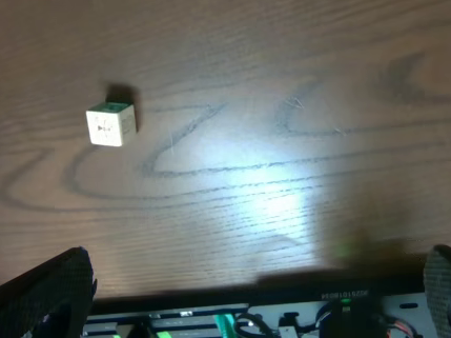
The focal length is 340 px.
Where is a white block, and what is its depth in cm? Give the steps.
Location: (110, 116)
Opposite edges: (111, 102), (111, 145)
Span in pixels = 145 - 102 = 43 px
Actual span ~ 3.8 cm
Distance = focal length * actual span / span in pixels = 340 * 3.8 / 43 = 30.0 cm
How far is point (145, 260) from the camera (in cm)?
38.6
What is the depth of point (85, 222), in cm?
37.9
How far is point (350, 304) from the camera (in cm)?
31.9
